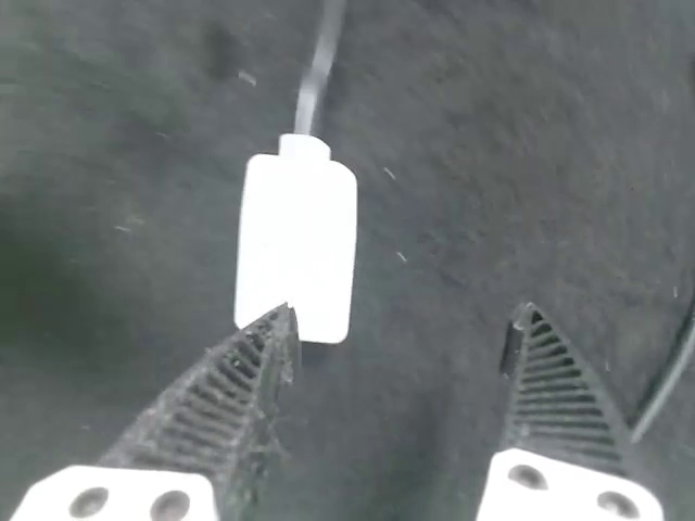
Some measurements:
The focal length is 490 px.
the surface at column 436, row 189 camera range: 6.3 inches
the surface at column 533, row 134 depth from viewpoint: 6.4 inches
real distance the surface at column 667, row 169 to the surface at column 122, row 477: 7.2 inches
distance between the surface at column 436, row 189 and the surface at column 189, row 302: 3.4 inches
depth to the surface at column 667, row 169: 6.6 inches
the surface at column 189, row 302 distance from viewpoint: 6.0 inches
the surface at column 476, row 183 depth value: 6.4 inches
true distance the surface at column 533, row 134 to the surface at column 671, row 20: 2.5 inches
